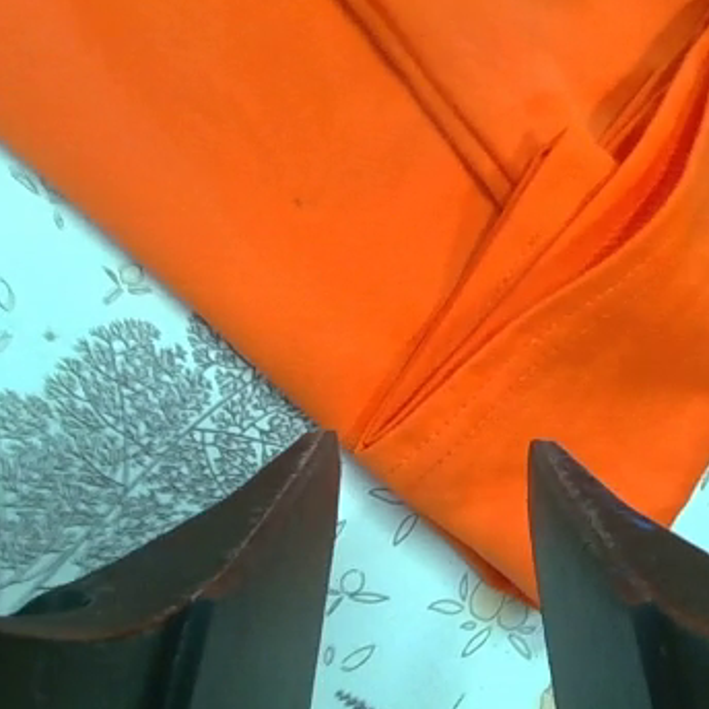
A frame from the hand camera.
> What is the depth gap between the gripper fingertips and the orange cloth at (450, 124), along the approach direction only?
roughly 114 mm
